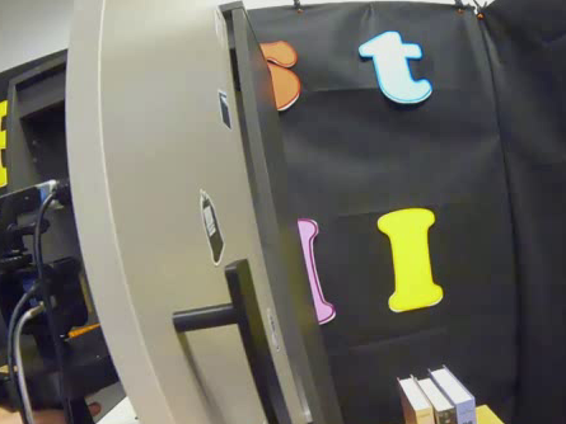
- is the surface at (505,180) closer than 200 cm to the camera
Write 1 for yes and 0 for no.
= 1
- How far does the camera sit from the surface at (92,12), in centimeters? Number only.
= 12.1
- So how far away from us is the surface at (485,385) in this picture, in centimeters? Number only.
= 95.1
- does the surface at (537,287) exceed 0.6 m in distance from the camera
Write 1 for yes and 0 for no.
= 1
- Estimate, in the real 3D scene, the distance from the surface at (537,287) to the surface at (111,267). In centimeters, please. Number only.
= 103.6
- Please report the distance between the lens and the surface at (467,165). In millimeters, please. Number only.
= 978
